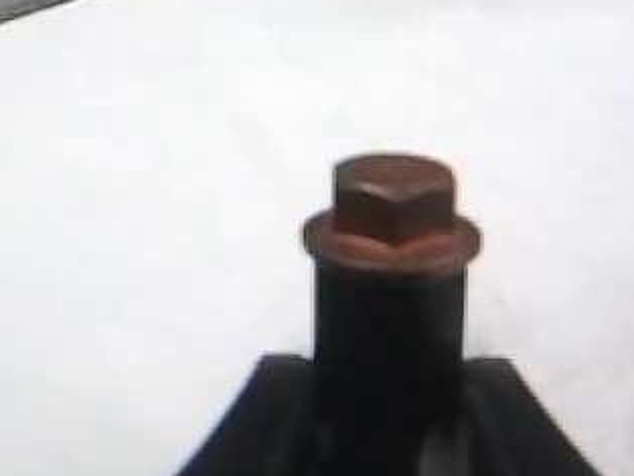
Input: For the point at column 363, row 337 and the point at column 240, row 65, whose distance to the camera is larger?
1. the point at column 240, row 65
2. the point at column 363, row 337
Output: 1
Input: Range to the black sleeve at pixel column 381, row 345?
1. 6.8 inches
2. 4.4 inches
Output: 2
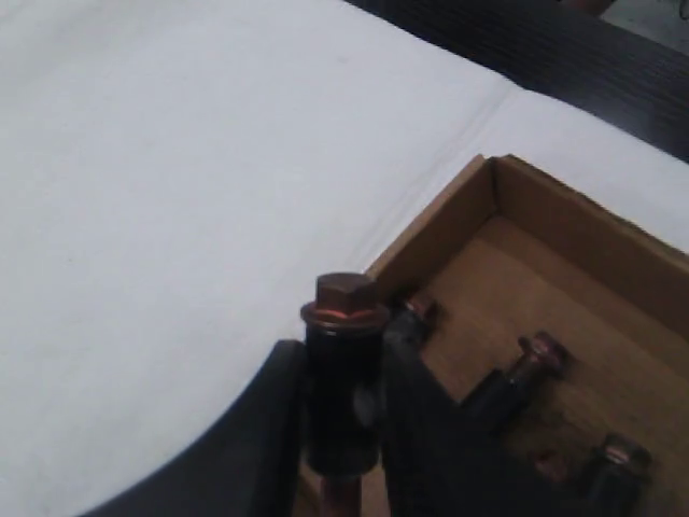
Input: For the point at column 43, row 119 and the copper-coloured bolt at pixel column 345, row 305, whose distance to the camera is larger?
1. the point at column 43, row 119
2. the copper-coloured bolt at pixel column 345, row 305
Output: 1
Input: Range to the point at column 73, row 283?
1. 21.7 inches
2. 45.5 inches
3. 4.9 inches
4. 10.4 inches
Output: 4
